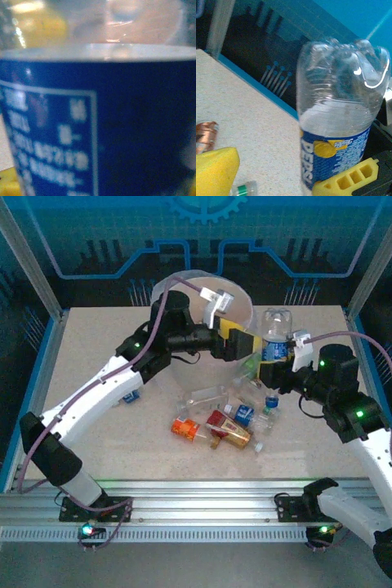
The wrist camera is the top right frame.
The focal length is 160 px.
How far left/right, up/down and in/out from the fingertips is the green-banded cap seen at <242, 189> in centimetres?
left: 17.1, down: 28.2, forward: 15.8
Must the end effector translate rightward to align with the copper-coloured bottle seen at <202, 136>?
Nope
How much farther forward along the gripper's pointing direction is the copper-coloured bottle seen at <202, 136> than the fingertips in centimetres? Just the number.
22.4
